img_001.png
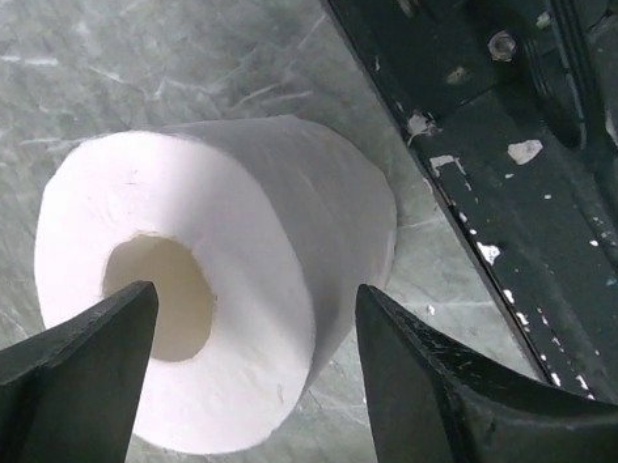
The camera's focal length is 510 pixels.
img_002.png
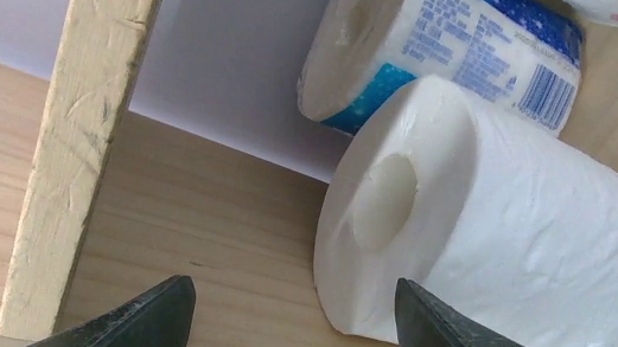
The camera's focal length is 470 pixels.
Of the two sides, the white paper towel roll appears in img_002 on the right.
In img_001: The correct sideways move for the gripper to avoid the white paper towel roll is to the right.
